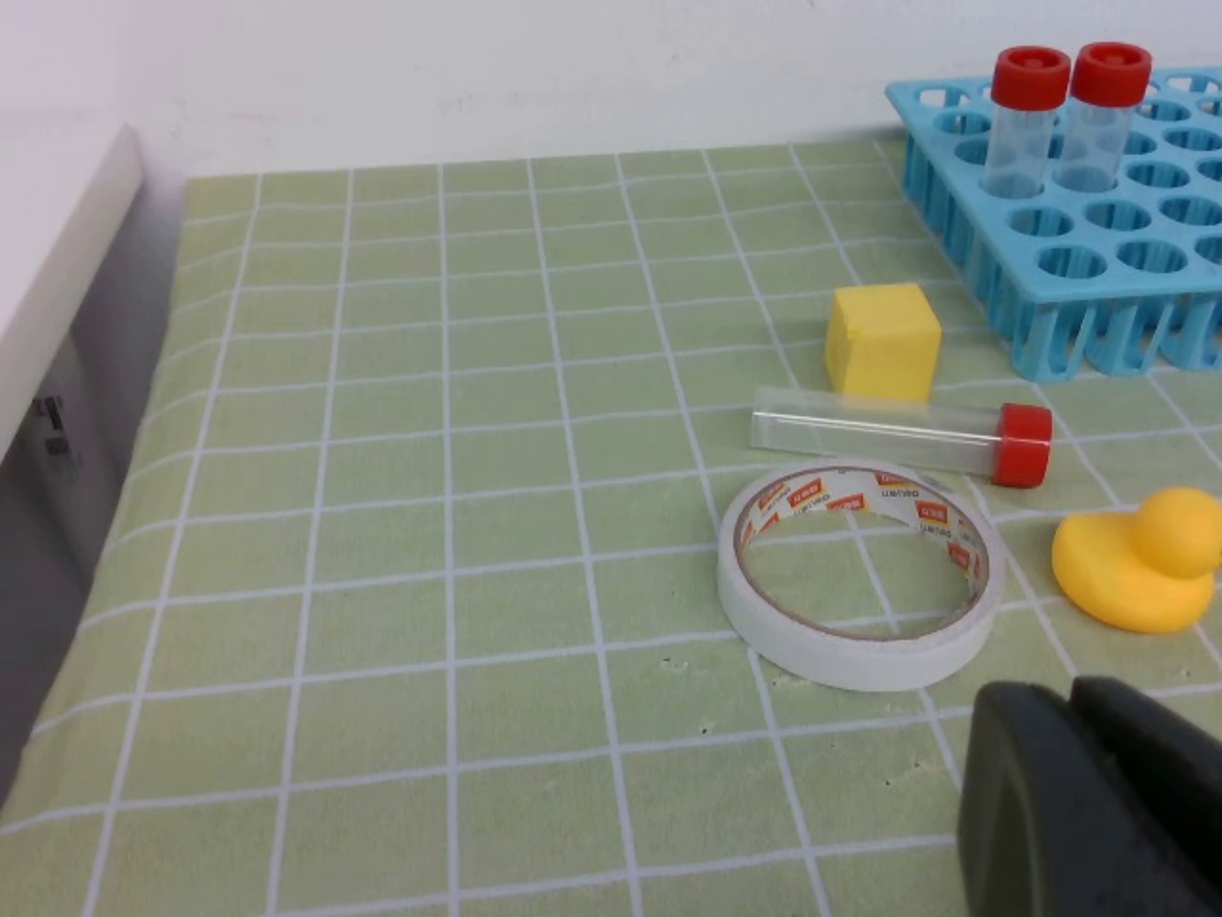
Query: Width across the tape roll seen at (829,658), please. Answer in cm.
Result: Roughly 9.2 centimeters
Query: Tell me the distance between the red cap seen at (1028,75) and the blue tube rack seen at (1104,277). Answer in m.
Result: Roughly 0.088 meters
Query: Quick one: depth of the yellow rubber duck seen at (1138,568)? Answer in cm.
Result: Roughly 37.1 centimeters
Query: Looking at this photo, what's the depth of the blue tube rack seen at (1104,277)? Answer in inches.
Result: Roughly 17.8 inches
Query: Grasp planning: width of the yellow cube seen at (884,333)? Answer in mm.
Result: Roughly 46 millimeters
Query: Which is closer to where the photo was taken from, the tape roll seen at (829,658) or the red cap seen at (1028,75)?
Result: The tape roll
